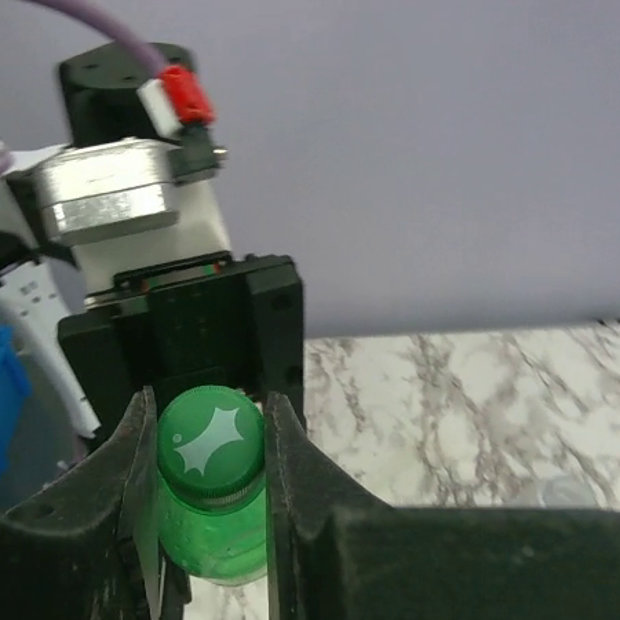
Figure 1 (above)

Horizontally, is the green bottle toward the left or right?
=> left
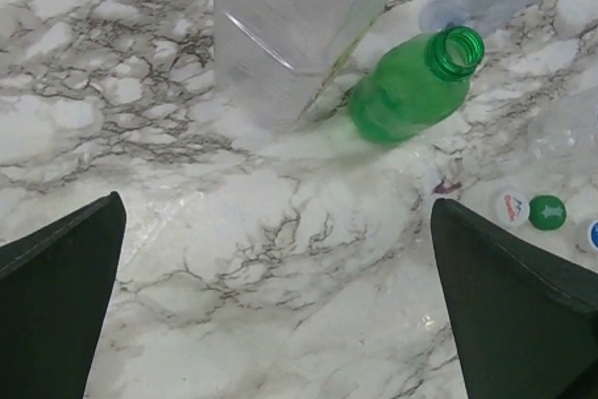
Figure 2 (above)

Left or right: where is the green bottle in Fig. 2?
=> right
